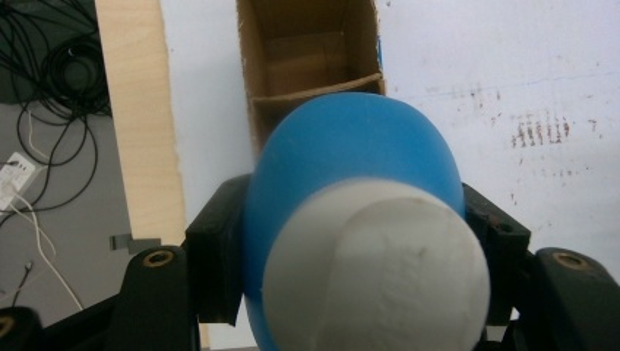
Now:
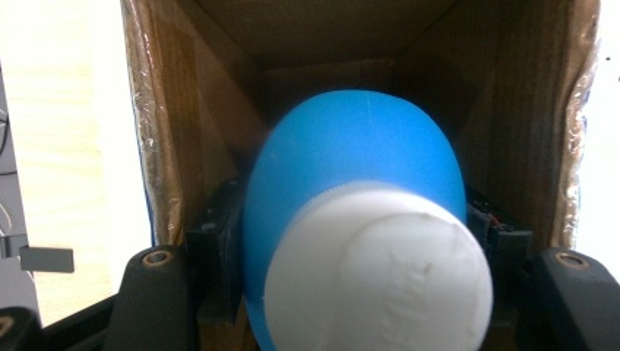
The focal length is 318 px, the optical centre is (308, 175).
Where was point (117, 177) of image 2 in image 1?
[190, 188]
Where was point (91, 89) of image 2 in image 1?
[169, 137]
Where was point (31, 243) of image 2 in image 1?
[134, 236]
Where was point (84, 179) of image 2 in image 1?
[166, 192]
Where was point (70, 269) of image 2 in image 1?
hidden
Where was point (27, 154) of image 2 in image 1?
[130, 180]
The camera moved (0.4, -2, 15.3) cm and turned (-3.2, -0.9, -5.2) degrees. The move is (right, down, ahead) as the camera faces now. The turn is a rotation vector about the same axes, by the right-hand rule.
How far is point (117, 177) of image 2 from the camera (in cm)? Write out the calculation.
In image 1: (190, 188)
Lens distortion: small
Corrected for the turn = (190, 188) rotated by (3.2, 0.9, 5.2) degrees = (196, 160)
Shift in x = 196 − 117 = 79 px
Pixels from centre = 196 − 308 = -112 px
Depth = (focal length × move right − pixels from centre × move ahead) / shift = (318 × 0.4 − (-112) × 15.3) / 79 = (127.2 − (-1713.6)) / 79 = 1840.8 / 79 = 23.3 cm
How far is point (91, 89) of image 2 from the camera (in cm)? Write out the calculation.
In image 1: (169, 137)
Lens distortion: small
Corrected for the turn = (169, 137) rotated by (3.2, 0.9, 5.2) degrees = (178, 107)
Shift in x = 178 − 91 = 87 px
Pixels from centre = 178 − 308 = -130 px
Depth = (focal length × move right − pixels from centre × move ahead) / shift = (318 × 0.4 − (-130) × 15.3) / 87 = (127.2 − (-1989)) / 87 = 2116.2 / 87 = 24.3 cm
